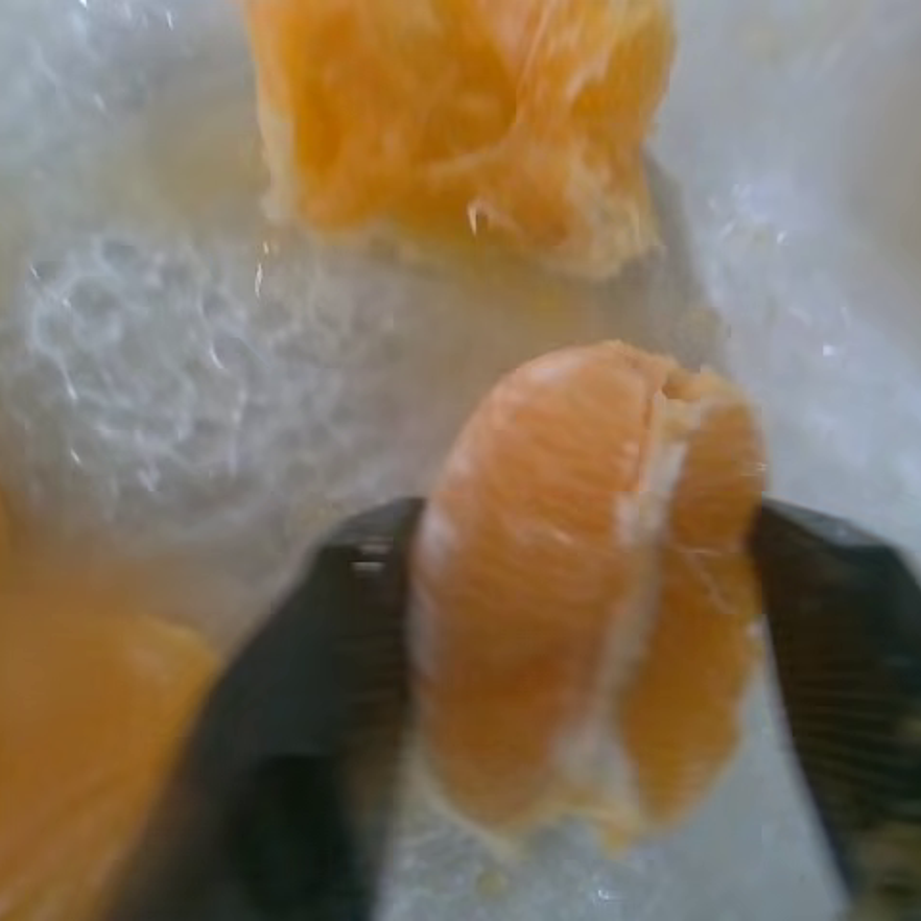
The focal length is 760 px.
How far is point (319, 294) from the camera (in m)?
0.104
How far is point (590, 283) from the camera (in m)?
0.110
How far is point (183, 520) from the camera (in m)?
0.103
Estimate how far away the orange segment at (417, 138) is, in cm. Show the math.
Real size: about 4.4 cm
Edges: (263, 138), (643, 138)
Size in pixels = 643 - 263 = 380 px
Depth = focal length * real size / size in pixels = 760 * 4.4 / 380 = 8.8 cm
